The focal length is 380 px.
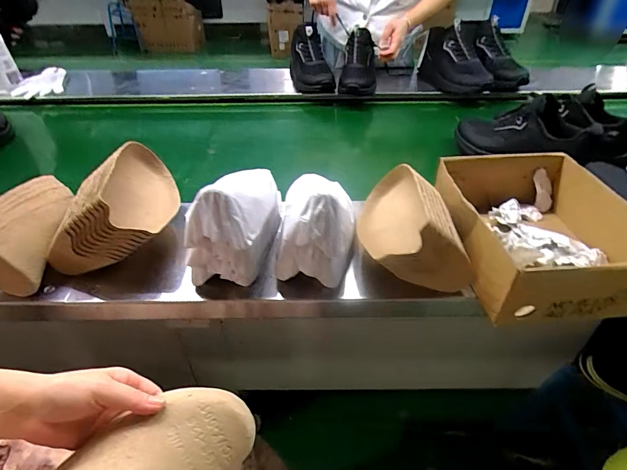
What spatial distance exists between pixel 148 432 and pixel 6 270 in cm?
32.3

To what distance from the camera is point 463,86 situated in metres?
1.088

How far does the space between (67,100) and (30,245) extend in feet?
2.558

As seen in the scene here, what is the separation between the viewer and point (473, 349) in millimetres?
825

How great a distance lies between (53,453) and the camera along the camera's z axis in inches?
18.50

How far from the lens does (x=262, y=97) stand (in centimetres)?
111.1

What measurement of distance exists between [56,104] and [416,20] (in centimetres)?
108.1

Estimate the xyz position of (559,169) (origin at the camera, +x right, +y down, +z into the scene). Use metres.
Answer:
(0.401, -0.107, 0.627)

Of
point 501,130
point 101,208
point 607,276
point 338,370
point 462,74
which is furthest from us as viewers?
point 462,74

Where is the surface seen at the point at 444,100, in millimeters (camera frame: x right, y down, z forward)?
(384, -398, 1133)

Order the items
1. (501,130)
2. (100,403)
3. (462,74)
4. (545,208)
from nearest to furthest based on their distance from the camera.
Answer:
1. (100,403)
2. (545,208)
3. (501,130)
4. (462,74)

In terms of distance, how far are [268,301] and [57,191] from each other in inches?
14.79

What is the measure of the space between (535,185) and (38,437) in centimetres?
73.3

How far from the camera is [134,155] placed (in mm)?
656

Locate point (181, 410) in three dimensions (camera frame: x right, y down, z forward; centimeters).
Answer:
(-12.7, 16.9, 37.0)

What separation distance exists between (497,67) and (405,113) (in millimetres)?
271

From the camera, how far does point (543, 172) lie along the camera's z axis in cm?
63.3

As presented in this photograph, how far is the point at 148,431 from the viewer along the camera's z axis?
35.5cm

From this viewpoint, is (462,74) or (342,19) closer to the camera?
(462,74)

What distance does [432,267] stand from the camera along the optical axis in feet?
1.600

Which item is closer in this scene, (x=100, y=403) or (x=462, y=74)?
(x=100, y=403)

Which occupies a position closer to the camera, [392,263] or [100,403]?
[100,403]

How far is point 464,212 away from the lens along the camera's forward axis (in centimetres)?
53.4
